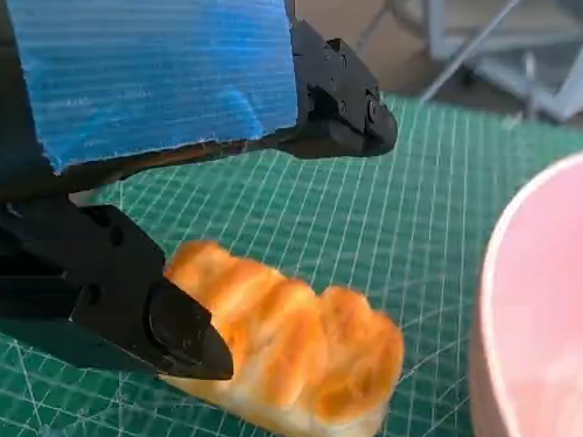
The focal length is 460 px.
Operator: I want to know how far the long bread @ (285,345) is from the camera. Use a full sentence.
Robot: The long bread @ (285,345) appears at a camera distance of 17.2 centimetres.
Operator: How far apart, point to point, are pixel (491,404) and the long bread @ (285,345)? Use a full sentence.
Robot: Pixel (491,404) and the long bread @ (285,345) are 8.1 centimetres apart.
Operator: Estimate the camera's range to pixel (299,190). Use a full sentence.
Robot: In this image, the depth of pixel (299,190) is roughly 28.6 centimetres.
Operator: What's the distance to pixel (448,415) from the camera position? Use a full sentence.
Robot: Pixel (448,415) has a depth from the camera of 19.7 centimetres.
